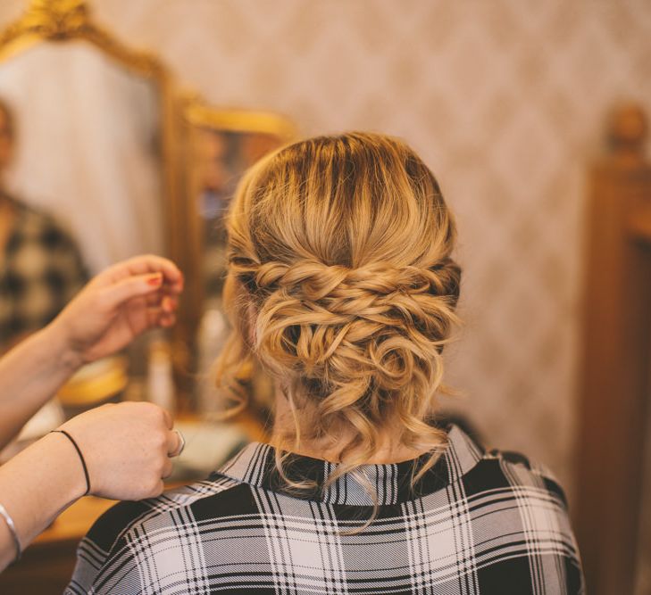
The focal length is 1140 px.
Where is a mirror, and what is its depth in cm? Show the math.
Position in the image: (207, 221)
Endpoints: (210, 414), (226, 111)
Apparent span = sqrt((226 - 210)^2 + (414 - 111)^2) = 303 px
Physical span ≈ 42.1 cm
Depth = focal length * physical span / apparent span = 1140 * 42.1 / 303 = 158.4 cm
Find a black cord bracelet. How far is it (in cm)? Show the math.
Position in the image: (80, 458)
Endpoints: (63, 430), (89, 492)
Apparent span = sqrt((89 - 63)^2 + (492 - 430)^2) = 67 px
Physical span ≈ 5.2 cm
Depth = focal length * physical span / apparent span = 1140 * 5.2 / 67 = 88.5 cm
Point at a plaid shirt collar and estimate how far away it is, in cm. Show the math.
Position in the image: (352, 484)
Endpoints: (215, 474), (480, 458)
Apparent span = sqrt((480 - 215)^2 + (474 - 458)^2) = 265 px
Physical span ≈ 21.0 cm
Depth = focal length * physical span / apparent span = 1140 * 21.0 / 265 = 90.3 cm
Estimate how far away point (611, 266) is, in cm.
180.9
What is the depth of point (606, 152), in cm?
182.4
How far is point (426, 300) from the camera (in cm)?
92.5
